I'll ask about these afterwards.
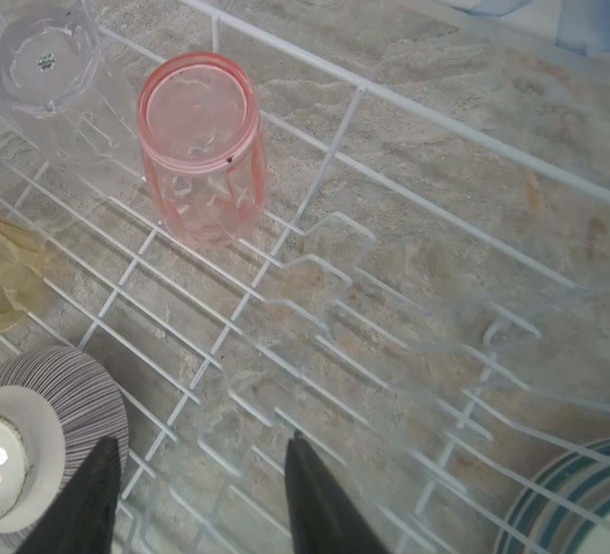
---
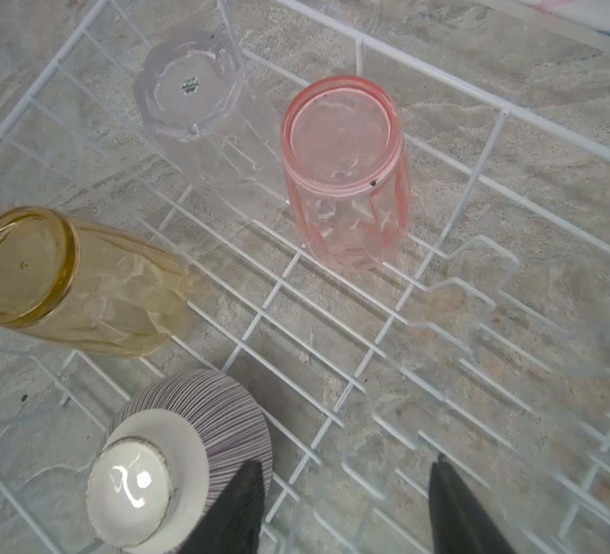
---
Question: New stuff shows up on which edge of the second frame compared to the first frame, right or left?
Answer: left

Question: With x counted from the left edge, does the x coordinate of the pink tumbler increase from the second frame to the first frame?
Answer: no

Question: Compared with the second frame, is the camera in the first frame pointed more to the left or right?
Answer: right

